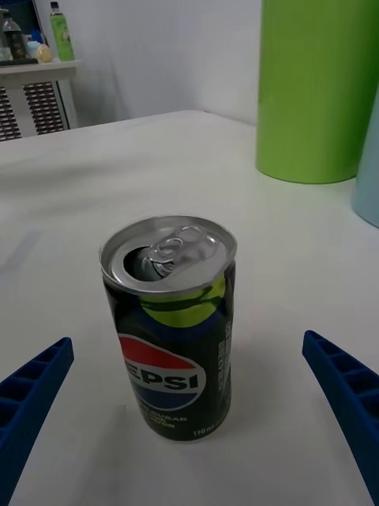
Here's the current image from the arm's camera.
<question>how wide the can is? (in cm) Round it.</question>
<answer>about 5 cm</answer>
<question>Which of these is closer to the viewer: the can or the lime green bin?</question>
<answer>the can</answer>
